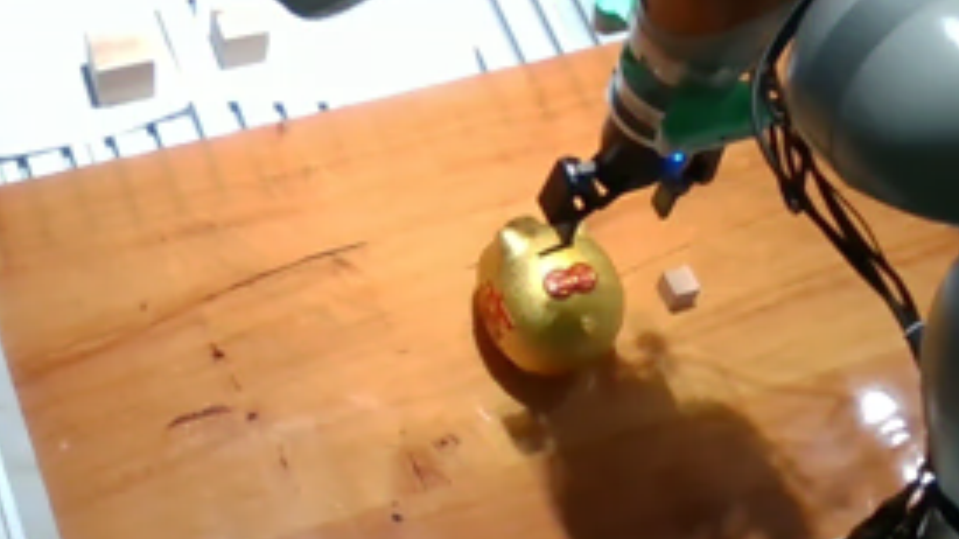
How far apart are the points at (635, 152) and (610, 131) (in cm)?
2.9
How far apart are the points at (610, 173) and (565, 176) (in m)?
0.036
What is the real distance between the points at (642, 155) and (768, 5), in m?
0.207
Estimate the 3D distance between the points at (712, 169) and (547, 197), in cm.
13.7
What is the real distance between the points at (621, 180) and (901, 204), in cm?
40.4
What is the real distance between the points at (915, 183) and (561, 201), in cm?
43.2
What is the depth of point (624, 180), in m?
1.252
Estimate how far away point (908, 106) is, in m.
0.829
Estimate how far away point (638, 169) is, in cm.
121.5
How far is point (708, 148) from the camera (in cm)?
127.2
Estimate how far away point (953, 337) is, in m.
0.737
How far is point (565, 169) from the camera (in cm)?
123.9
